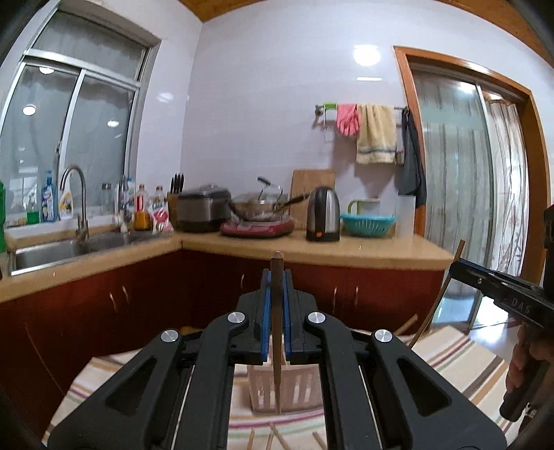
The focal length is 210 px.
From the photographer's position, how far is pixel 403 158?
3.273ft

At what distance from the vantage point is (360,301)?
2.236ft

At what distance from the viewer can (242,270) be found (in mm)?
822

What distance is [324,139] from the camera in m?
1.208

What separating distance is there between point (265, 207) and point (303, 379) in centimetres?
79.8

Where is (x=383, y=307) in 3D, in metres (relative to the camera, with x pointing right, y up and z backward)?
(0.380, -0.301, -0.657)

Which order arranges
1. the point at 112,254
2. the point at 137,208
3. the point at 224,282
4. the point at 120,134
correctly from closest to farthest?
the point at 112,254, the point at 224,282, the point at 137,208, the point at 120,134

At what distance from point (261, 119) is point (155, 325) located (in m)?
1.348

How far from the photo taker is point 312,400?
270 millimetres

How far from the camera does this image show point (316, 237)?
86.2cm

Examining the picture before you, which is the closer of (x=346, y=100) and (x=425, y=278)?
(x=425, y=278)

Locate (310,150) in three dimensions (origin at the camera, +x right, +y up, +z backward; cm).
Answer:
(20.2, 44.8, -124.4)

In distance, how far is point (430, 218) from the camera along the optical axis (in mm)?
1239

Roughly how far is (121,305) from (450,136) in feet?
7.056

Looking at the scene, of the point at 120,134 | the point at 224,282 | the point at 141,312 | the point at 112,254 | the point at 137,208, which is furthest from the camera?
the point at 120,134

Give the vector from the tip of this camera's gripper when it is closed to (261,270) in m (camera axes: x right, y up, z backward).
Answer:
(-0.061, -0.142, -0.663)

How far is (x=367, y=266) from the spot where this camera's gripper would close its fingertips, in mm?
609

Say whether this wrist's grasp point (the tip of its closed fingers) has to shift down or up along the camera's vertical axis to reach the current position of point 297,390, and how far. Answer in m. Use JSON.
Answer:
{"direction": "down", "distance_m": 0.228}

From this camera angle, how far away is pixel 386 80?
1019 mm

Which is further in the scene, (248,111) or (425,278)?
(248,111)

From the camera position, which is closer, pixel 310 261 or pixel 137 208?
pixel 310 261

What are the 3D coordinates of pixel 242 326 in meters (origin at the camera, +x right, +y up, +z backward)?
(-0.014, -0.039, -0.074)

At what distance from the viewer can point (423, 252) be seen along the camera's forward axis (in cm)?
66.2

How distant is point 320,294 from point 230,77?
162.9 centimetres

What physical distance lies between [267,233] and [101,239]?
2.744 ft

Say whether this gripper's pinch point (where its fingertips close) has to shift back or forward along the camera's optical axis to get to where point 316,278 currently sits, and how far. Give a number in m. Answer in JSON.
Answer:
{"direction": "forward", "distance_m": 0.592}

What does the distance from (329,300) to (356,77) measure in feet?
4.345
